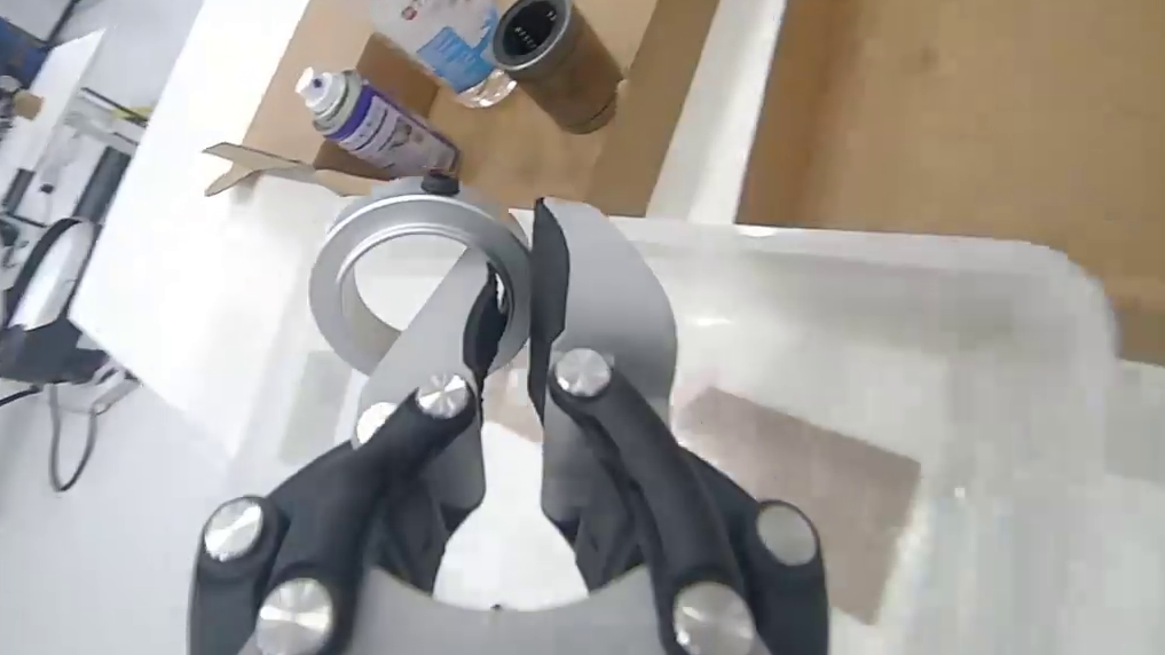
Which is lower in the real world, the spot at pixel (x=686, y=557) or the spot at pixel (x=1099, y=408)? spot at pixel (x=1099, y=408)
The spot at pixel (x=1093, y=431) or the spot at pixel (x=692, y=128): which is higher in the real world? spot at pixel (x=1093, y=431)
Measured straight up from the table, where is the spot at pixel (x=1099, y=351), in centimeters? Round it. 10
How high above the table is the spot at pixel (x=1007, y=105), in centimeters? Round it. 0
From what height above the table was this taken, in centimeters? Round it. 26
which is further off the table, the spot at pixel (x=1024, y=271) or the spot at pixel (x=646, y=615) spot at pixel (x=646, y=615)
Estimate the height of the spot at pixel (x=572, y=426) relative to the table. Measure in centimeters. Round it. 18
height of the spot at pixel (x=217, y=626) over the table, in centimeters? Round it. 22
